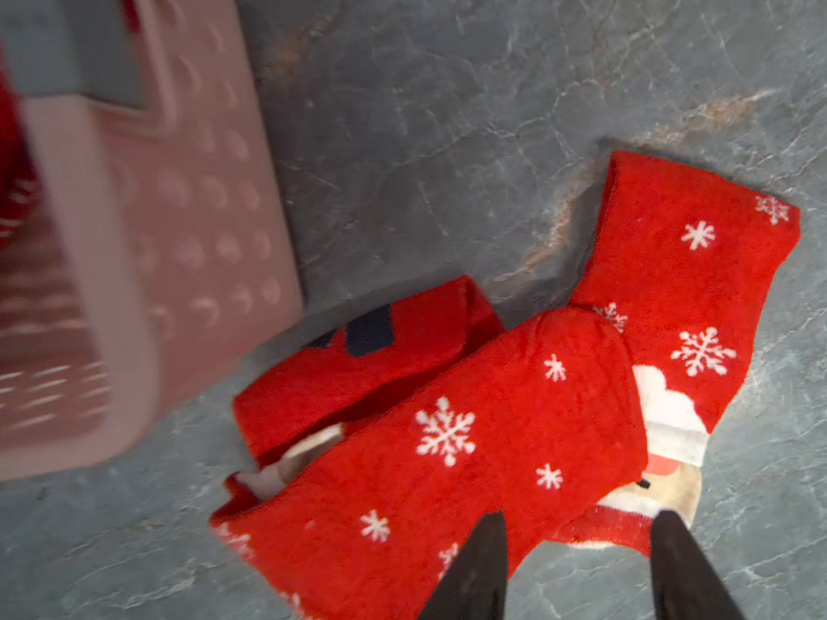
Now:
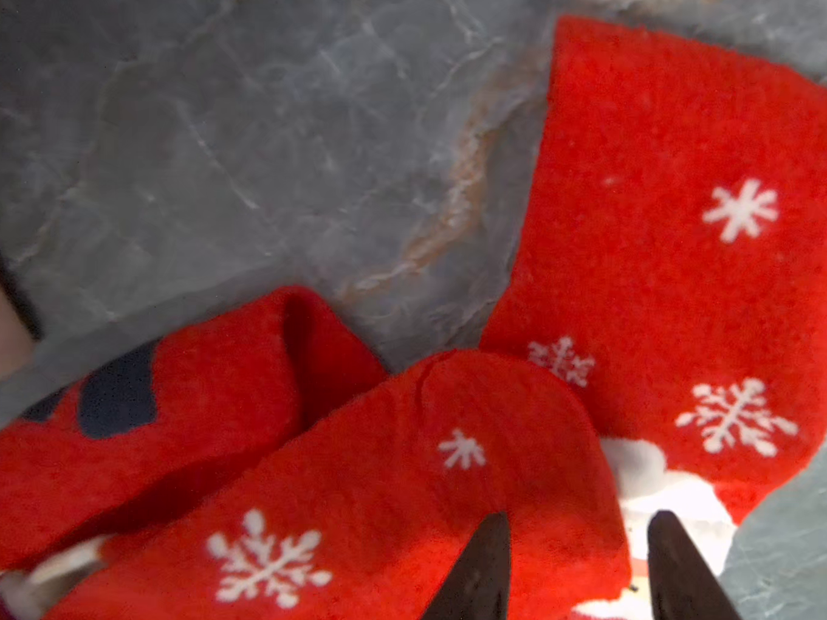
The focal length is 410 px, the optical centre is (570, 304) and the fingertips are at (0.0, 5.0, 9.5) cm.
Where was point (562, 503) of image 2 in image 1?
[610, 405]
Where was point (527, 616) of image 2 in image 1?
[585, 488]
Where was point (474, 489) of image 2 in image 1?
[561, 392]
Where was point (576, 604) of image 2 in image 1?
[613, 488]
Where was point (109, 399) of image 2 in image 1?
[364, 334]
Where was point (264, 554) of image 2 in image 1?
[447, 423]
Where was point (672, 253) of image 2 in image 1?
[667, 256]
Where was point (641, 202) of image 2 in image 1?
[653, 231]
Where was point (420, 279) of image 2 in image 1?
[529, 276]
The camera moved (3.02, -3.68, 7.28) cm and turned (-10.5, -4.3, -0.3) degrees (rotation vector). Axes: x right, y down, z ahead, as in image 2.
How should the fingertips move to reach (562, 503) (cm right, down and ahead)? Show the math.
Same point in image 1: (610, 405)
Lens distortion: small
Without the rotation = (610, 405) rotated by (10.5, 4.3, 0.3) degrees = (640, 329)
Parallax in y = 329 - 503 = -174 px
Pixels from centre = 329 - 304 = 25 px
Depth = (focal length * move down - pixels from centre * move ahead) / parallax = (410 * (-3.68) - 25 * 7.28) / (-174) = (-1508.8 - 182) / (-174) = -1690.8 / (-174) = 9.7 cm
Right of the camera ~ -0.2 cm
Down from the camera ~ 4.4 cm
From the fingertips = (right, down, depth) - fingertips = (-0.2, 4.4, 9.7) - (0.0, 5.0, 9.5) = (-0.2, -0.6, 0.2) cm
Between the fingers? yes
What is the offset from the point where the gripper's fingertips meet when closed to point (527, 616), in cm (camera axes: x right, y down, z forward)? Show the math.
Same point in image 1: (585, 488)
Lens distortion: small
Without the rotation = (585, 488) rotated by (10.5, 4.3, 0.3) degrees = (613, 405)
Parallax in y = 405 - 616 = -211 px
Pixels from centre = 405 - 304 = 101 px
Depth = (focal length * move down - pixels from centre * move ahead) / parallax = (410 * (-3.68) - 101 * 7.28) / (-211) = (-1508.8 - 735.28) / (-211) = -2244.08 / (-211) = 10.6 cm
Right of the camera ~ -1.1 cm
Down from the camera ~ 7.6 cm
From the fingertips = (right, down, depth) - fingertips = (-1.1, 7.6, 10.6) - (0.0, 5.0, 9.5) = (-1.1, 2.6, 1.1) cm
Between the fingers? no
